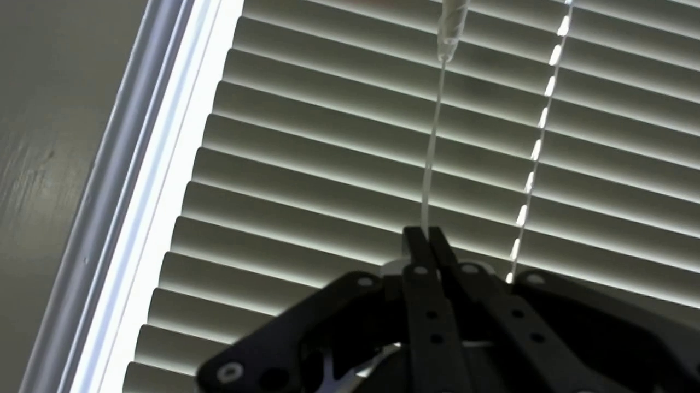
Measured from the camera, the surface at (x=27, y=159) sits behind the surface at (x=244, y=347) by 11.5 centimetres.
Looking through the camera, the surface at (x=315, y=195) is about 21.5 centimetres away.
The picture puts the surface at (x=89, y=66) at a depth of 21.1 centimetres.
